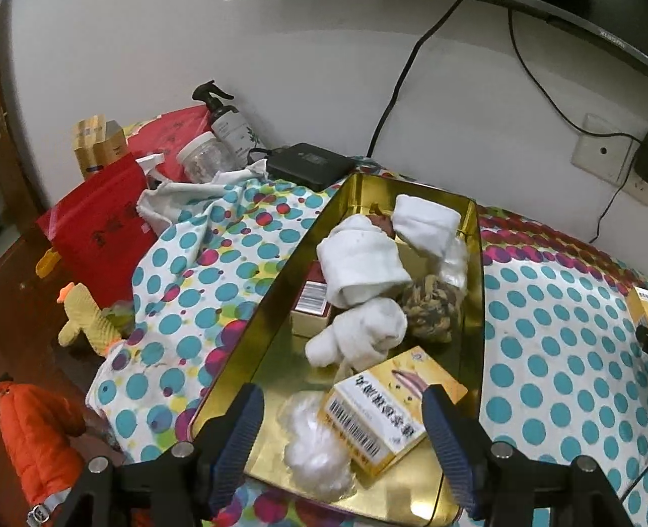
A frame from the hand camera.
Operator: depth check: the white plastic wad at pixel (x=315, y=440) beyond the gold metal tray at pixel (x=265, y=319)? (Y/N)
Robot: N
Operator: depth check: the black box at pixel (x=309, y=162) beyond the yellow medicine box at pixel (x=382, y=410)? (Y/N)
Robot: Y
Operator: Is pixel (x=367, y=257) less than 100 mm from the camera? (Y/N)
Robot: N
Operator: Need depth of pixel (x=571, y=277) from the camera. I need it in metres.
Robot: I'd say 0.313 m.
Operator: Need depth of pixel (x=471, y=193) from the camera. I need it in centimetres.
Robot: Looks like 44.2 cm.
